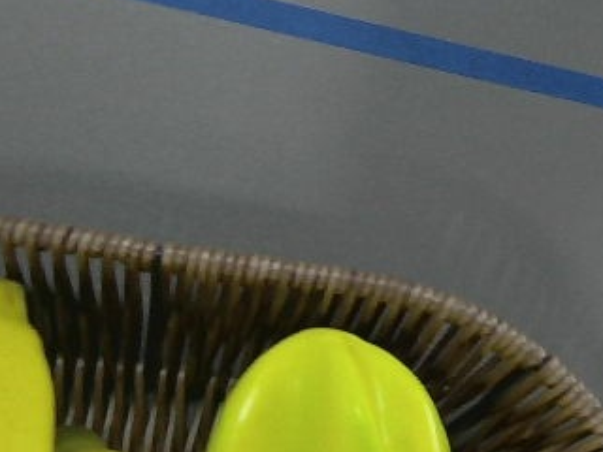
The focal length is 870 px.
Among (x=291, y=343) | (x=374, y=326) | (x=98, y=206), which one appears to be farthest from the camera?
(x=98, y=206)

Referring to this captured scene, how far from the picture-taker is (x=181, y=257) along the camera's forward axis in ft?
0.785

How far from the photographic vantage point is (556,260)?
275 millimetres

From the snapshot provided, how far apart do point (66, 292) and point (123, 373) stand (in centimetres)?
3.0

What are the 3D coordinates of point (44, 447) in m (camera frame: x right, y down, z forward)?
(-0.053, 0.046, 0.186)

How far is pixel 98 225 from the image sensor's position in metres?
0.268

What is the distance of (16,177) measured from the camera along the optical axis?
26.8cm

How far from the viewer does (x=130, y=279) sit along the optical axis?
0.816ft

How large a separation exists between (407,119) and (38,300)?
4.83 inches

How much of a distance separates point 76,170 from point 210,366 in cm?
7.1

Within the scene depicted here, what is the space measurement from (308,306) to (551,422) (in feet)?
0.264

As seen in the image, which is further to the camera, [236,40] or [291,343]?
[236,40]

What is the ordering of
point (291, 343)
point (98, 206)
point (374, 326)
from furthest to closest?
point (98, 206) > point (374, 326) > point (291, 343)

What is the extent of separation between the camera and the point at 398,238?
0.272 metres

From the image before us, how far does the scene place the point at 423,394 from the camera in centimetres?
22.6

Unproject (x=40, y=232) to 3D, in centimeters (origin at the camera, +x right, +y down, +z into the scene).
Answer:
(-6.8, 0.2, 23.6)

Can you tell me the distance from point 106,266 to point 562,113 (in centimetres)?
15.1

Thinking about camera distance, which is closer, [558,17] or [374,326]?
[374,326]

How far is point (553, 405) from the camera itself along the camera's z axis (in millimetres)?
250

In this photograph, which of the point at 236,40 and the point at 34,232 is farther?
the point at 236,40

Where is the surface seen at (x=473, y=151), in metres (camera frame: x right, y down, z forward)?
(0.056, -0.024, 0.276)

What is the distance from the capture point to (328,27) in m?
0.277

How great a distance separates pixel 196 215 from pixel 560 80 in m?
0.126
